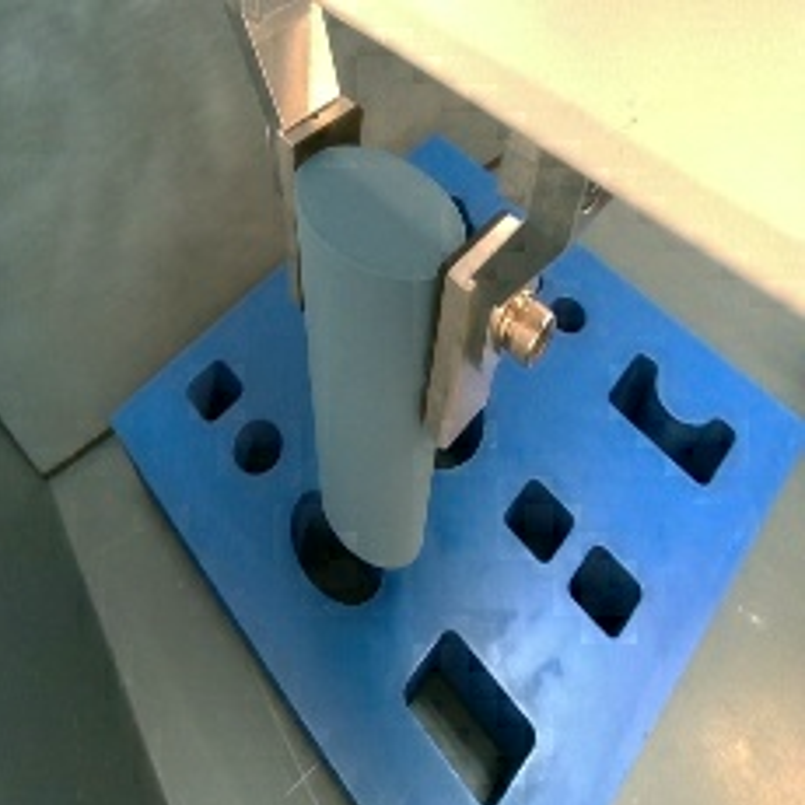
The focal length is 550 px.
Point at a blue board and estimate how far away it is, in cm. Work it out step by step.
Position in the image: (568, 575)
Endpoints: (273, 678), (733, 371)
Size in pixels = sqrt((733 - 273)^2 + (678 - 371)^2) = 553 px
Real size: about 23.7 cm
Depth = focal length * real size / size in pixels = 550 * 23.7 / 553 = 23.6 cm
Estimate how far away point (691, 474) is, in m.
0.264
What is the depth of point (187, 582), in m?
0.276
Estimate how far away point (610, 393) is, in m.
0.260
